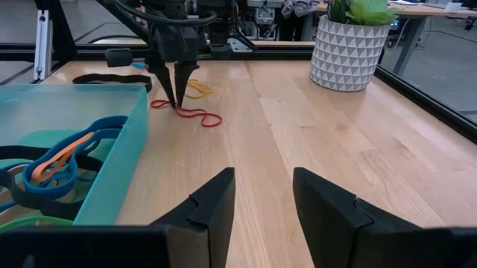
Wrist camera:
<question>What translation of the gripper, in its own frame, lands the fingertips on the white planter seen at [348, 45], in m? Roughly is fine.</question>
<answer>Right by 0.19 metres, then up by 0.06 metres, then forward by 0.37 metres.</answer>
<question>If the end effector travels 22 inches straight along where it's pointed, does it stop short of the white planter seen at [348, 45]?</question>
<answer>No.</answer>
